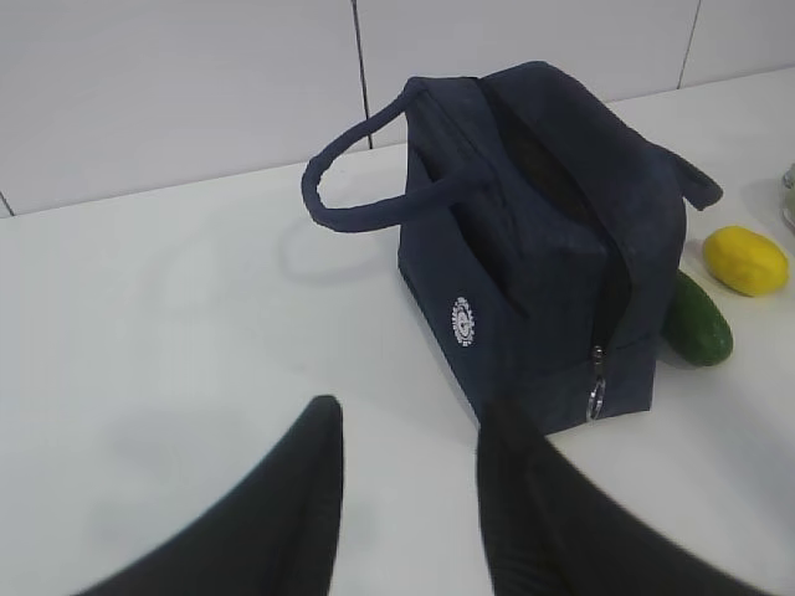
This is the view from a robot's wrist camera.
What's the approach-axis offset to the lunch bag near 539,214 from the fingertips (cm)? 23.2 cm
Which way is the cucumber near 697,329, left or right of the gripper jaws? right
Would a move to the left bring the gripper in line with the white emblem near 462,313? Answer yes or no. no
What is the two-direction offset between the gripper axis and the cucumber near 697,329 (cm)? right 22.2 cm / down 12.8 cm
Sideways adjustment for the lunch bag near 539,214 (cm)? right 7.5 cm
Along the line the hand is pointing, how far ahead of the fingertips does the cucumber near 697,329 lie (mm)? 324 mm
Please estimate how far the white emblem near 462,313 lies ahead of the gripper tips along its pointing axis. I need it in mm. 291 mm
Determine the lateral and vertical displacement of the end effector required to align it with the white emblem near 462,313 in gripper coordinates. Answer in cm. right 4.1 cm / down 10.1 cm
